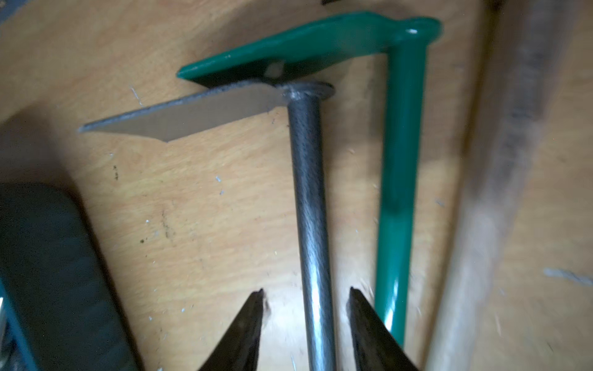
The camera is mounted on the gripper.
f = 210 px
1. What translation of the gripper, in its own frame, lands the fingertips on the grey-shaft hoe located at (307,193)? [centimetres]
Right: 0.4 cm, up: 2.6 cm, forward: 4.9 cm
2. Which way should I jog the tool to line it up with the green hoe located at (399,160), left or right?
Right
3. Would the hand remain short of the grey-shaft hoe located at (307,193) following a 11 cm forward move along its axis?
No
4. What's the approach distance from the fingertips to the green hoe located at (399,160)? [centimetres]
5.2 cm
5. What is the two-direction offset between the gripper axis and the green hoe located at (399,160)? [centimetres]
Right: 5.7 cm, up: 4.5 cm
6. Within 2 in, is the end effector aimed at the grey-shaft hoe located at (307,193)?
Yes
